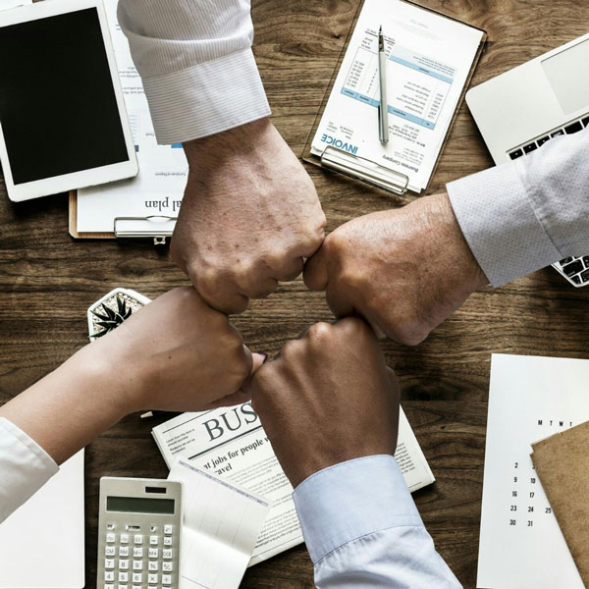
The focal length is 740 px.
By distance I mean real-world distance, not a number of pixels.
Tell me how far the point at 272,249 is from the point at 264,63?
1.15 feet

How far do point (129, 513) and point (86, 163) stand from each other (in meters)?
0.51

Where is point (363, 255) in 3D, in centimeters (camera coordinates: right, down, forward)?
(9, -5, 91)

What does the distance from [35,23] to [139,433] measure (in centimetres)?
62

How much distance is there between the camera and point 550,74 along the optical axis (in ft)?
3.48

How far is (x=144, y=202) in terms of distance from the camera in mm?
1104

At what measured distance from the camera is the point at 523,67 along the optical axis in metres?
1.07

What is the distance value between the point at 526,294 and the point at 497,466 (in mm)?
255

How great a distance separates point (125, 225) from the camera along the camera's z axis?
109 cm

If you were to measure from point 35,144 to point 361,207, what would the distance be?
1.61 ft

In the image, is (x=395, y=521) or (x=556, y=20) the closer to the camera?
(x=395, y=521)

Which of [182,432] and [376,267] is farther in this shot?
[182,432]

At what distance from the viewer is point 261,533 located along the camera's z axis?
107 cm

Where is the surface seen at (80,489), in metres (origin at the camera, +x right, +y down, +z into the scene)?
(-0.31, 0.28, 1.07)

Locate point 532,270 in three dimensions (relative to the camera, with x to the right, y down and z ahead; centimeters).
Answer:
(29, -3, 89)

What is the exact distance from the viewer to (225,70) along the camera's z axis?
0.90m

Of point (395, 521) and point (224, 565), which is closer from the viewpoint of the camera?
point (395, 521)

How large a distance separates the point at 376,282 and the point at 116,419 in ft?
1.24

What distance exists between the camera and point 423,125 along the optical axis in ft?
3.59

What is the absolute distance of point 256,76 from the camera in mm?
931

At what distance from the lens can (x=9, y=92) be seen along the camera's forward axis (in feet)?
3.54
